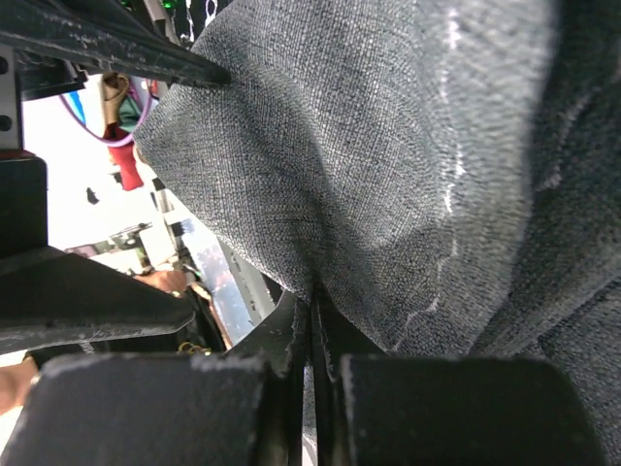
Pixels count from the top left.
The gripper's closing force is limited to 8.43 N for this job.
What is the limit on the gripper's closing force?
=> The gripper's closing force is limited to 8.43 N.
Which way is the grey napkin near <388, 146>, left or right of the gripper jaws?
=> Right.
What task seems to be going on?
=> Handling or folding cloth
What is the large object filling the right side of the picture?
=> Dark grey fabric
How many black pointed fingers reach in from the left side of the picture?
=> Two
